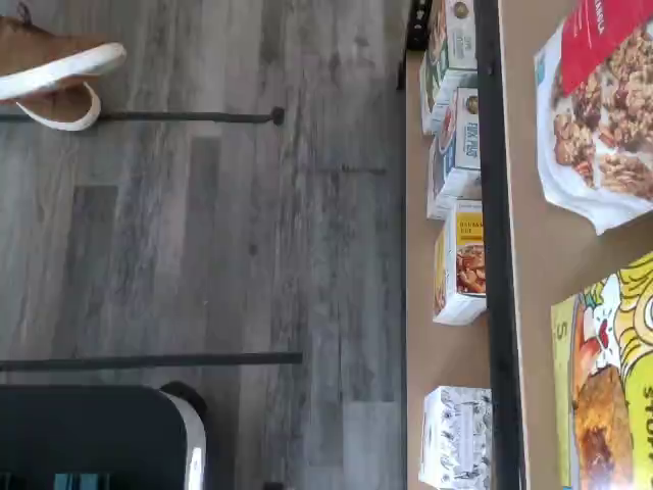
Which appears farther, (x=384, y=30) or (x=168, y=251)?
(x=384, y=30)

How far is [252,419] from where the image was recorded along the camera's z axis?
102.2 cm

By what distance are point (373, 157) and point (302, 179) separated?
139mm

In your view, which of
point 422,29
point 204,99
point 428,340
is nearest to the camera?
point 428,340

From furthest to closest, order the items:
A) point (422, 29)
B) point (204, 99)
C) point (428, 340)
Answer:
1. point (204, 99)
2. point (422, 29)
3. point (428, 340)

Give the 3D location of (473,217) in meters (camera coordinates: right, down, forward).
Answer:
(0.182, -0.050, 0.807)

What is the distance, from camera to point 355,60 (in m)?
1.21

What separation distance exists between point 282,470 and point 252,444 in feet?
0.21

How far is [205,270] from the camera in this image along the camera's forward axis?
1.09m

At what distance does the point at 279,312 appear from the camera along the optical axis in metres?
1.07

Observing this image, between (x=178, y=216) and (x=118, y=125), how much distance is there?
0.741 feet

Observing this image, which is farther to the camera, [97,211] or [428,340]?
[97,211]

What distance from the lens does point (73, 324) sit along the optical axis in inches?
42.37

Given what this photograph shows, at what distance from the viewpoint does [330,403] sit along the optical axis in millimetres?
1024

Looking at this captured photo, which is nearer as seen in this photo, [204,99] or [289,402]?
[289,402]

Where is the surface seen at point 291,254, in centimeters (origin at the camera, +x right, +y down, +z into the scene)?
(-7.9, -0.3, 109.5)

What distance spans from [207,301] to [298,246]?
0.19 metres

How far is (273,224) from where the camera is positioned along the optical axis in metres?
1.11

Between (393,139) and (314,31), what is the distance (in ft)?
0.92

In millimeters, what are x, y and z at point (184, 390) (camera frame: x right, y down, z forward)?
(-251, 223, 1026)

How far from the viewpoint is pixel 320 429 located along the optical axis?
39.90 inches

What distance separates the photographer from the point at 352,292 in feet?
3.52

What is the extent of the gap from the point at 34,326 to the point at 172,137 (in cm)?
41.8
